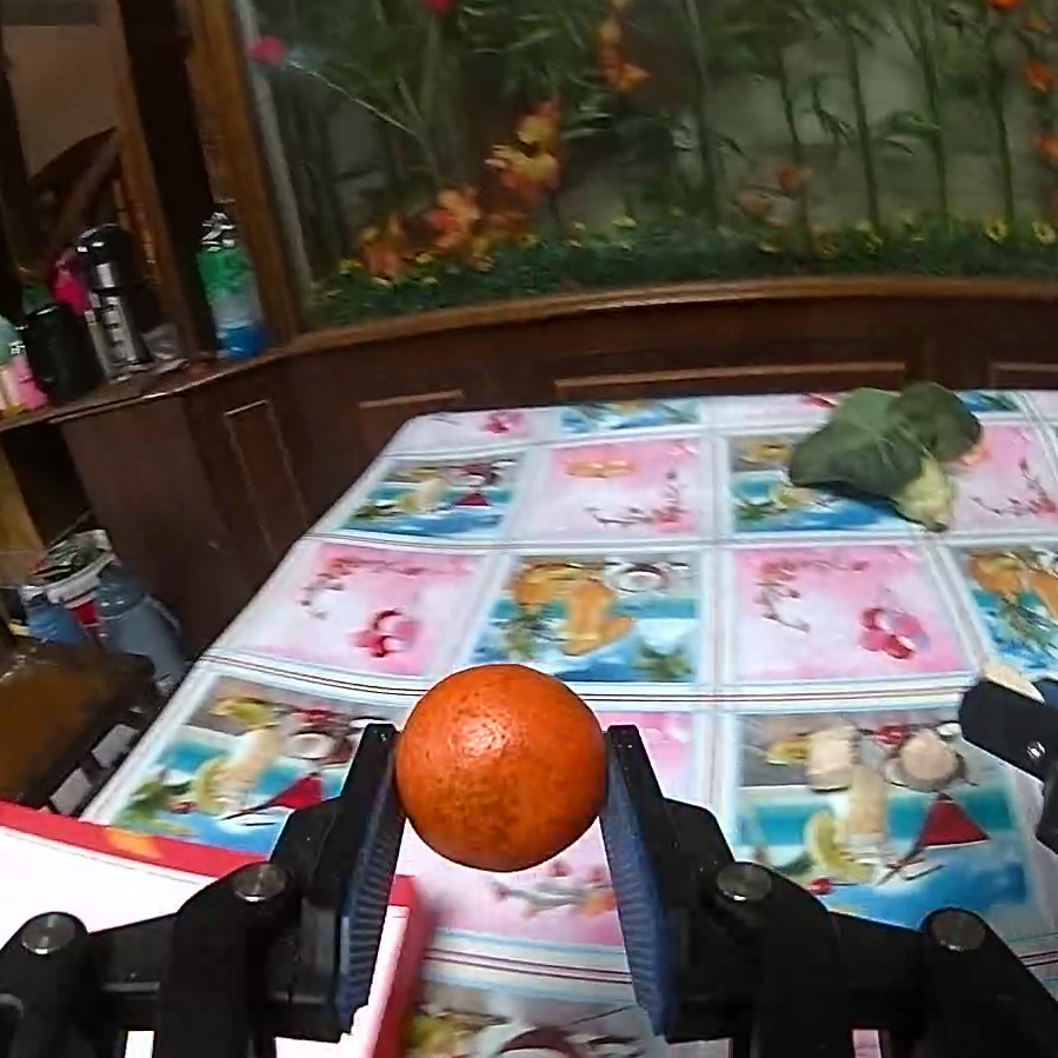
Q: Would the orange located at column 499, row 750 make it through a 1.5 cm-wide passage?
A: No
Q: How far off is the orange located at column 499, row 750 from whoever took this picture? Round it. Reply in plain English.
A: Looking through the camera, the orange located at column 499, row 750 is about 10 cm away.
